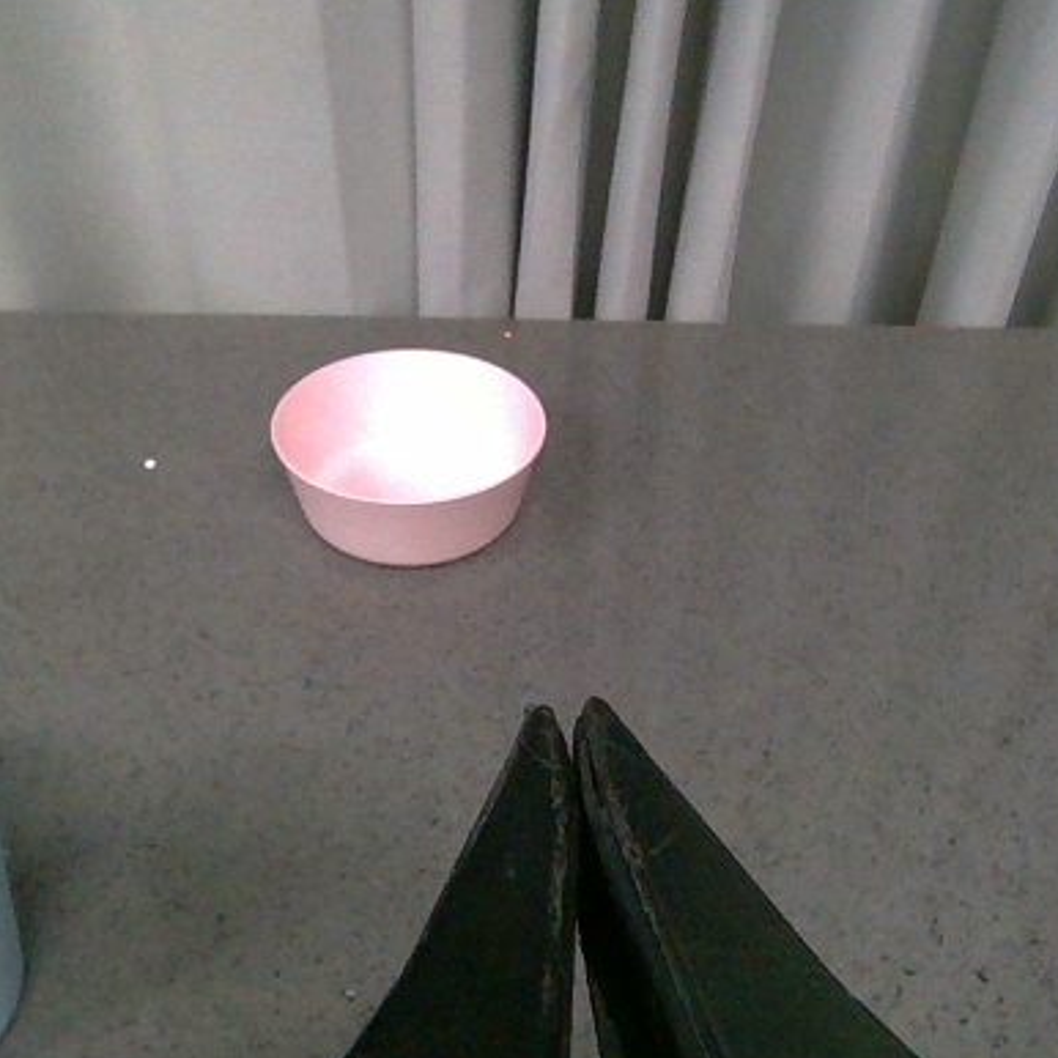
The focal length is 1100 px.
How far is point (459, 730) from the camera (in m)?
0.39
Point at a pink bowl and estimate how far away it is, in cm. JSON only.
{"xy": [407, 448], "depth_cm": 53.3}
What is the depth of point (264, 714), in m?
0.40
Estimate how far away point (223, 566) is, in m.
0.47
